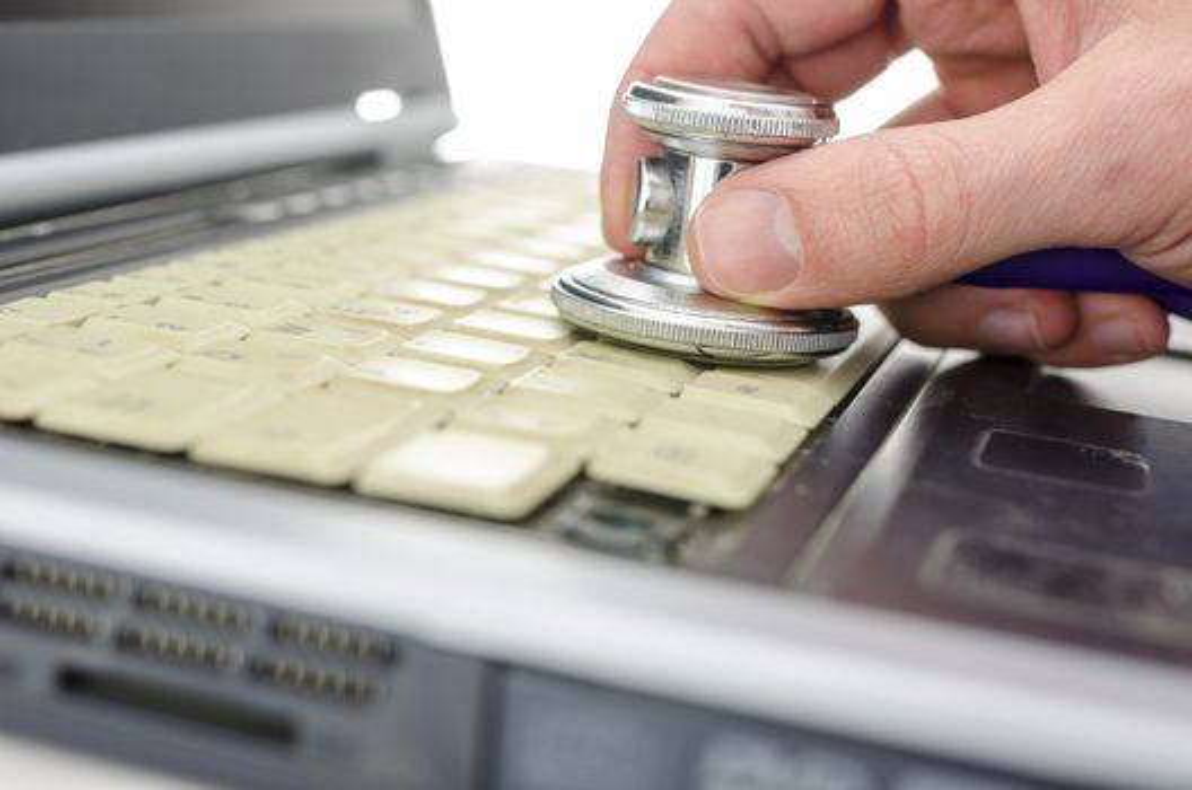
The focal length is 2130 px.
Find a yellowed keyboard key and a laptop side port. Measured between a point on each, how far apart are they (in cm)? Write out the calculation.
Yellowed keyboard key: at (152, 409), depth: about 24.0 cm
Laptop side port: at (177, 705), depth: about 22.6 cm
Offset across the image: about 3.2 cm
Depth offset = 24.0 - 22.6 = 1.4 cm
Distance = sqrt(offset across the image^2 + depth offset^2) = sqrt(3.2^2 + 1.4^2) = 3.5 cm
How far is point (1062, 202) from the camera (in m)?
0.286
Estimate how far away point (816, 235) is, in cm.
28.2
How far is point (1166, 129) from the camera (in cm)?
28.6
